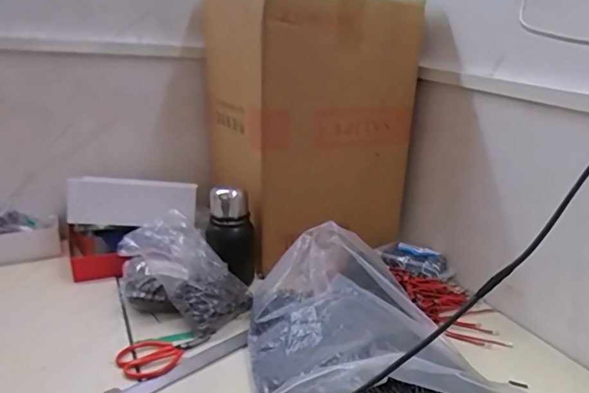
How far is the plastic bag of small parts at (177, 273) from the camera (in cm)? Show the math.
Edges: (142, 225), (233, 319)
Physical size ≈ 21.3 cm
Size in pixels = √((233 - 142)² + (319 - 225)²) = 131 px
Focal length ≈ 490 px
Depth = focal length × physical size / size in pixels = 490 × 21.3 / 131 = 79.7 cm
